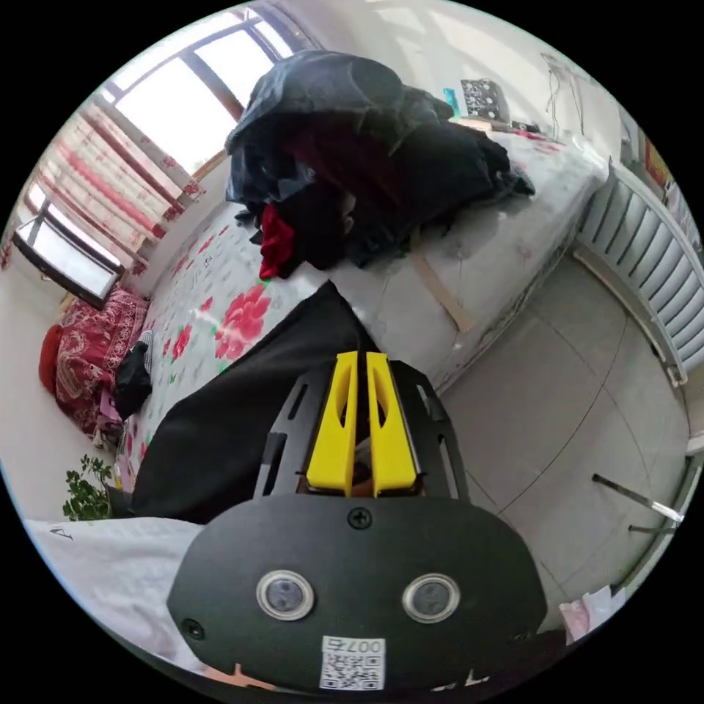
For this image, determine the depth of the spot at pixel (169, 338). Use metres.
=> About 0.686 metres from the camera.
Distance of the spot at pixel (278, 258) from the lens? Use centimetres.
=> About 44.7 centimetres.
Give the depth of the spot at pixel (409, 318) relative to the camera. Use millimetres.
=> Close to 299 millimetres.
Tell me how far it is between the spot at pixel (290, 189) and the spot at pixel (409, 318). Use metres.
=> Approximately 0.345 metres.
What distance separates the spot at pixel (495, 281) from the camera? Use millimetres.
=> Around 269 millimetres.
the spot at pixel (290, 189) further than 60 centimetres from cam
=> no
